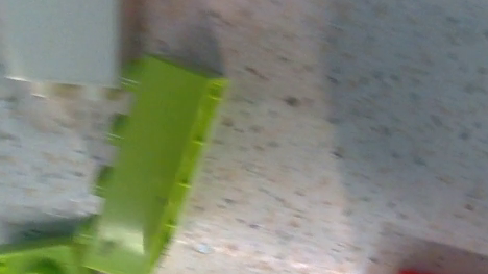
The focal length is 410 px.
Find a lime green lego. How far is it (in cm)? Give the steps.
Pixel: (161, 138)
Edges: (111, 273), (180, 66)
Apparent size = sqrt((180 - 111)^2 + (273 - 66)^2) = 218 px
Actual size ≈ 6.2 cm
Depth = focal length * actual size / apparent size = 410 * 6.2 / 218 = 11.7 cm
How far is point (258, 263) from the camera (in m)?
0.15
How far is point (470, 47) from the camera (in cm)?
13.7
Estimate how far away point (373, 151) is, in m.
0.14
